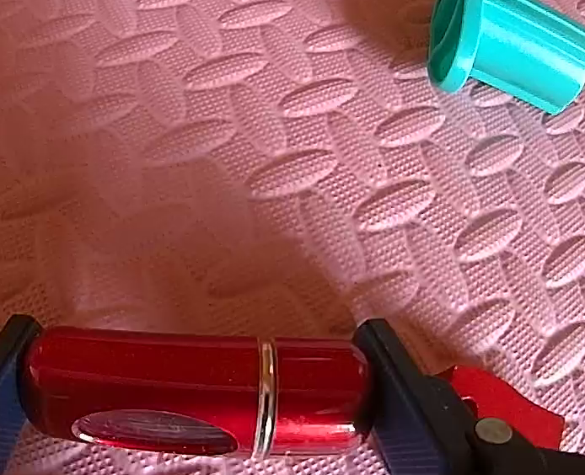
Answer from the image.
Of the pink foam mat at pixel x=166, y=16 and the red glossy cylinder at pixel x=191, y=388, the one nearer the lens is the red glossy cylinder.
The scene depth at the teal cup at pixel x=503, y=39 is 14.9 cm.
In this image, the depth of pixel x=232, y=250 is roughly 13.5 cm.
